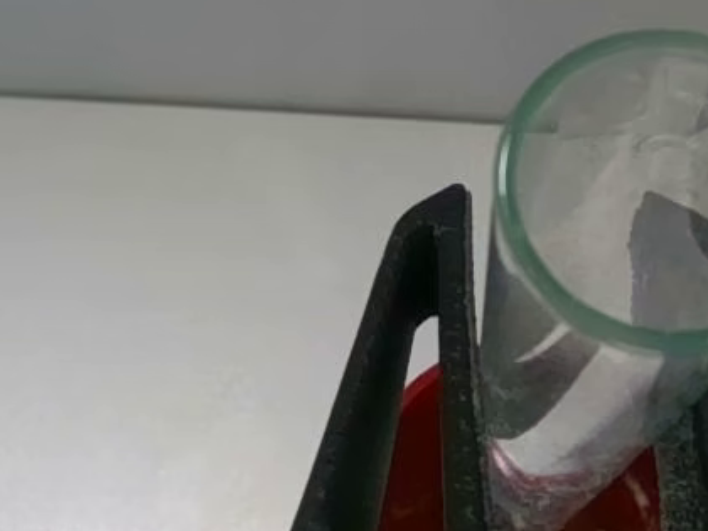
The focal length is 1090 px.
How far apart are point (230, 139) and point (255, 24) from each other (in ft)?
0.190

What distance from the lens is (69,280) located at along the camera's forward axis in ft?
1.409

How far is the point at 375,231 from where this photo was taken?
423 millimetres

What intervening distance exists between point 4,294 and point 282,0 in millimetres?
154

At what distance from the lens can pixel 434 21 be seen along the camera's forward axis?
1.320 feet

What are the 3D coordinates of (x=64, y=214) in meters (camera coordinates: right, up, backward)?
(-0.115, 0.020, -0.451)

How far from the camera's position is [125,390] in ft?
1.297

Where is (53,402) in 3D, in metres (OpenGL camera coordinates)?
(-0.105, -0.048, -0.397)

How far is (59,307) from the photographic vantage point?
0.422m

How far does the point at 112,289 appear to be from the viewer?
0.424 metres

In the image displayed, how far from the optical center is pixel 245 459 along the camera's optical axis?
14.63 inches

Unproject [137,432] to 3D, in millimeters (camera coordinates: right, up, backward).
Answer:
(-73, -57, -384)

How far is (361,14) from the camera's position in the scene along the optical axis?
1.335 ft

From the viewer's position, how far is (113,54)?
17.96 inches
